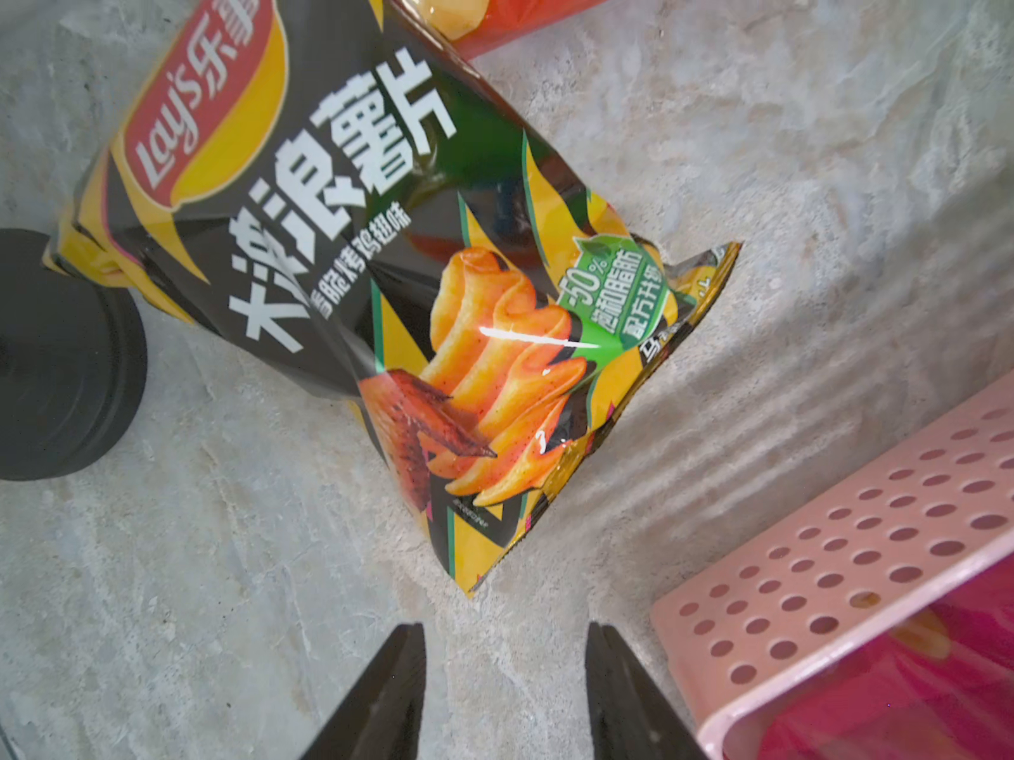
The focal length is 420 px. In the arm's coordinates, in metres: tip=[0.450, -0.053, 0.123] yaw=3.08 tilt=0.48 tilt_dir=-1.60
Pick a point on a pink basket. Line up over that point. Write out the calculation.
Pink basket: pixel (753, 615)
Going straight down, the gripper lands at: (513, 512)
Gap right in the image ≈ 0.087 m
Gap up in the image ≈ -0.024 m
Image right, in the arm's axes = (cos(yaw), sin(yaw)) = (cos(3.08), sin(3.08)) = (-0.998, 0.062)
Image up, in the arm's axes = (-sin(yaw), cos(yaw)) = (-0.062, -0.998)
Move = gap right × image right + gap up × image up = 0.087 × (-0.998, 0.062) + (-0.024) × (-0.062, -0.998) = (-0.085, 0.029) m
New position = tip + move = (0.450, -0.053) + (-0.085, 0.029) = (0.365, -0.024) m
Length of the move = √((-0.085)² + 0.029²) = 0.090 m
Lined up already (within 0.02 m)? 0.090 ≥ 0.02, so no
